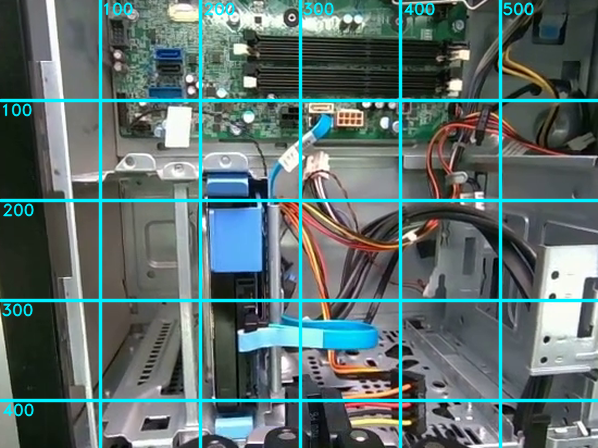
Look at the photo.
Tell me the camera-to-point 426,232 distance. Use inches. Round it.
Point 426,232 is at a depth of 12in.
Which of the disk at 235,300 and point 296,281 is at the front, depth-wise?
For the disk at 235,300 versus point 296,281, closer to the camera is the disk at 235,300.
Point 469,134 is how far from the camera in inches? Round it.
Point 469,134 appears at a camera distance of 12in.
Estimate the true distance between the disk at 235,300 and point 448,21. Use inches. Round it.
The actual distance between the disk at 235,300 and point 448,21 is close to 10in.
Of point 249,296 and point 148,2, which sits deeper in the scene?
Between point 249,296 and point 148,2, the object deeper in the scene is point 148,2.
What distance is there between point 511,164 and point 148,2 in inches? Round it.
The real-world distance between point 511,164 and point 148,2 is approximately 10in.
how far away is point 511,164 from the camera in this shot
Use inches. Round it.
Point 511,164 has a depth from the camera of 11in.
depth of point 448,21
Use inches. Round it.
Seen from the camera, point 448,21 lies at a depth of 12in.
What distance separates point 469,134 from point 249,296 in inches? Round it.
As the crow flies, point 469,134 to point 249,296 is 8in.
